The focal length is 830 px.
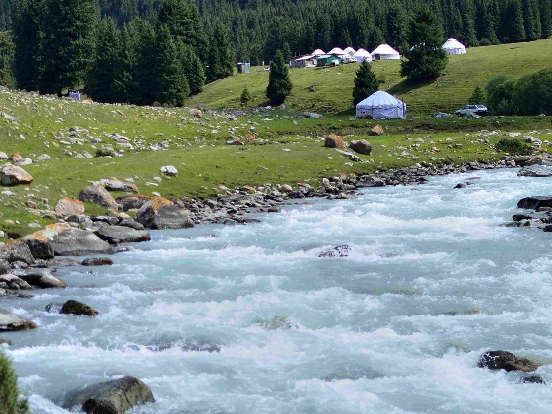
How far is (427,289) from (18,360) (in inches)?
480

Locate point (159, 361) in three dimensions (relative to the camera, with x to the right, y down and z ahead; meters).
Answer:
(-2.44, 3.20, 17.38)

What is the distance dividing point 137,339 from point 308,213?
852 inches

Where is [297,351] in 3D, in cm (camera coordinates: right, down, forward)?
(42, 310, 1840)

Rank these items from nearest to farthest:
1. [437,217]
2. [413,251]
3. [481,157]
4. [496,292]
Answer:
[496,292], [413,251], [437,217], [481,157]

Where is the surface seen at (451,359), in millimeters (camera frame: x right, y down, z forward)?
(3556, 3100, 17858)

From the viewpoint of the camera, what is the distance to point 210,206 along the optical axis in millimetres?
40382

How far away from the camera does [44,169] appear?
3930cm

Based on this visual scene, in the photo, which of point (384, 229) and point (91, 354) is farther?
point (384, 229)

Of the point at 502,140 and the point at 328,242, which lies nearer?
the point at 328,242

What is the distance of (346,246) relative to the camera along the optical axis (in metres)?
30.7

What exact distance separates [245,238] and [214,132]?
33.1 meters

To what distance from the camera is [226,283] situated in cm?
2465

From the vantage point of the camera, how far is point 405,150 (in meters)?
64.3

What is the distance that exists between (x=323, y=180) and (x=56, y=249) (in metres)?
24.9

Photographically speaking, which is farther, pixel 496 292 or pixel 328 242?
pixel 328 242

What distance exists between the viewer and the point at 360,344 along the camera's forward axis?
19.0 metres

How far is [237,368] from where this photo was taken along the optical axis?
17122 mm

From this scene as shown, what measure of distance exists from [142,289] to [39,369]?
7.35 metres

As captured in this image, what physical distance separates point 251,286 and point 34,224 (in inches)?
407

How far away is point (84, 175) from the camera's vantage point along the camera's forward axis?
39021 millimetres

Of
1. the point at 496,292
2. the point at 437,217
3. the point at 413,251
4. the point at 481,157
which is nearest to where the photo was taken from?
the point at 496,292

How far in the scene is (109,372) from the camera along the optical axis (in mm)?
16471
